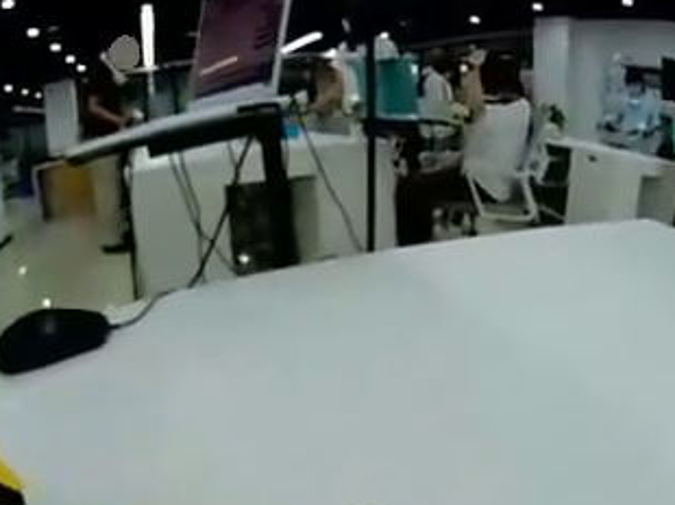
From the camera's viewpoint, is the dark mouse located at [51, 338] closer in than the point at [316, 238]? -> yes
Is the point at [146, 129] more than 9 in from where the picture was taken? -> yes
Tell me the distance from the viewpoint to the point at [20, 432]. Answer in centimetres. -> 23.1 cm or so.
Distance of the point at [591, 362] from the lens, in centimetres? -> Around 29.6 cm.
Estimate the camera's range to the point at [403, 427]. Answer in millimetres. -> Its depth is about 238 mm.
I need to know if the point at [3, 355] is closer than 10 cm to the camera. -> no
